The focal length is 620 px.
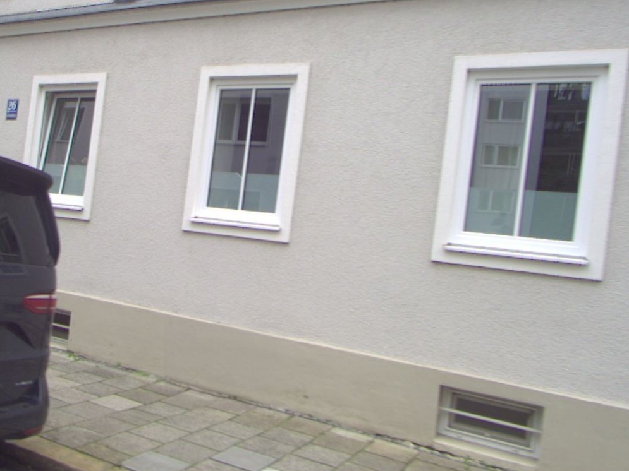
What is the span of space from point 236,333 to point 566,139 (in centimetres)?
589

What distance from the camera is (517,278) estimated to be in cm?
505

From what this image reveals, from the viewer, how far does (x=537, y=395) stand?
193 inches

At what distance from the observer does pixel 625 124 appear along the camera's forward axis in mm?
4858

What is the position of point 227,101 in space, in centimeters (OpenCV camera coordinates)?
(-91, -135, 649)

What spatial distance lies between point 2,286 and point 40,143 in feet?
15.0

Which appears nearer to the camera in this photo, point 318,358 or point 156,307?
point 318,358

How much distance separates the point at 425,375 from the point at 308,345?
1.01 metres

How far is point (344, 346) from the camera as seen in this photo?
5453 millimetres

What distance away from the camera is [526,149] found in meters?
5.77

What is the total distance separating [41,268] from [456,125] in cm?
343

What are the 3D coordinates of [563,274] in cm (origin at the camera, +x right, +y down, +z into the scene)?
(177, 28, 492)

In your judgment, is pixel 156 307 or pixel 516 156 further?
pixel 156 307

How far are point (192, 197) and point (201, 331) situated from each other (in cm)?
128

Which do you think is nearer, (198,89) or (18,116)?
(198,89)

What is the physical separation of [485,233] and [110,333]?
3.76 metres

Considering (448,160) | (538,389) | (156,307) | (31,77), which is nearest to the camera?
(538,389)

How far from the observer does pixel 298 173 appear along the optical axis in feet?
18.8

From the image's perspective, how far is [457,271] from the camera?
17.0 feet

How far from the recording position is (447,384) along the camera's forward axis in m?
5.11

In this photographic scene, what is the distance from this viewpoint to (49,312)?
3.56 meters

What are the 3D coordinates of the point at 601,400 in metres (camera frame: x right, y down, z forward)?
(1.97, 1.12, 4.79)

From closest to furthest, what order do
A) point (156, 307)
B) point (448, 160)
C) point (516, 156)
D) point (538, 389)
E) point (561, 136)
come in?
point (538, 389), point (448, 160), point (516, 156), point (156, 307), point (561, 136)
